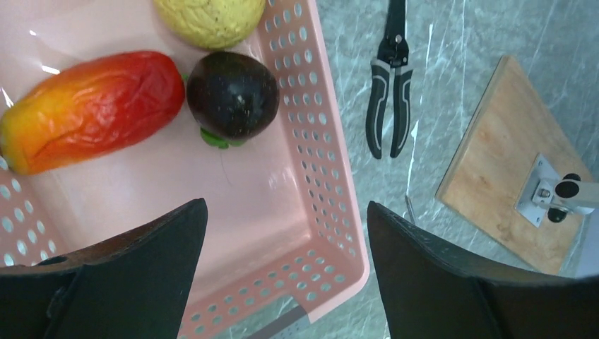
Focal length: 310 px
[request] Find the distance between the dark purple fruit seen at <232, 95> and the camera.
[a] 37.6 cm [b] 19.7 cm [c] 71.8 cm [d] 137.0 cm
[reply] b
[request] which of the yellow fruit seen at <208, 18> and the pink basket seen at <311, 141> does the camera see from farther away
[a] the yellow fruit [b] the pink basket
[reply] b
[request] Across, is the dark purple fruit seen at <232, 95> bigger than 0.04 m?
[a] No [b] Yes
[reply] b
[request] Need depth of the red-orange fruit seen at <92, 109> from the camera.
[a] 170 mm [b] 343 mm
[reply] a
